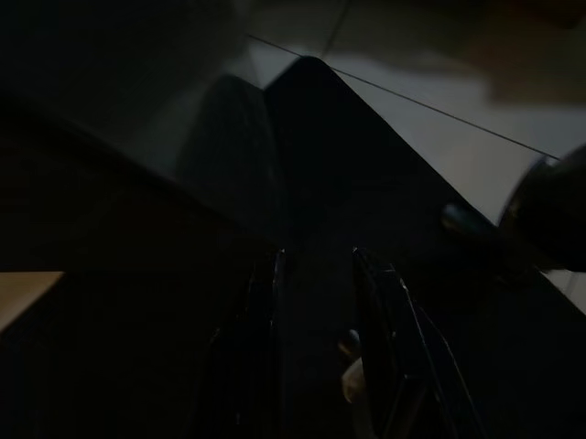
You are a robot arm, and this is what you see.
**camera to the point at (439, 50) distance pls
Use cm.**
83 cm

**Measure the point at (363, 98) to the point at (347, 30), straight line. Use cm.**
18 cm

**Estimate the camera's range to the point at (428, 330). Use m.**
0.07 m

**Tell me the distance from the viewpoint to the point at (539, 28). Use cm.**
84 cm

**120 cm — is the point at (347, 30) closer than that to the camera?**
yes

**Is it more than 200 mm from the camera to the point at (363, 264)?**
no

